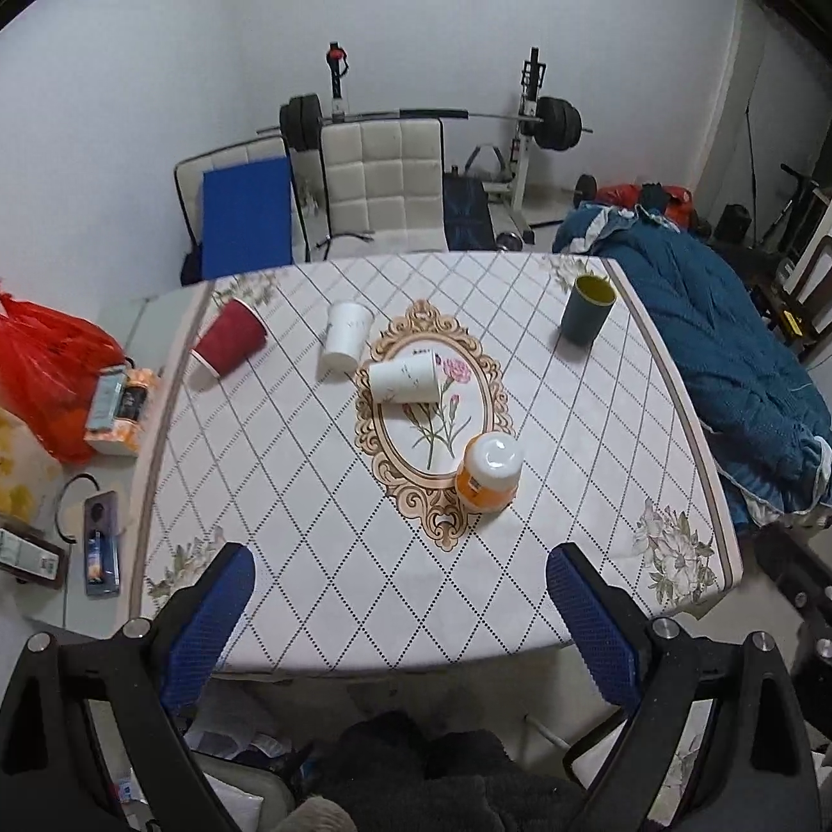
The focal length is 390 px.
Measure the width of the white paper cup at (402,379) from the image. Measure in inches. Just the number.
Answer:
2.4
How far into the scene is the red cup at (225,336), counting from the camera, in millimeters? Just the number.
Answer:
538
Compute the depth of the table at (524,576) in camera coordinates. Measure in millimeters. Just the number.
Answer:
421
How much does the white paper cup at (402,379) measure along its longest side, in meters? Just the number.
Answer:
0.090
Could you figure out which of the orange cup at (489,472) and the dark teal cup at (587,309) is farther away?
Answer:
dark teal cup
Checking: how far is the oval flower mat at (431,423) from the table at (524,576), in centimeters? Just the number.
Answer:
23.2
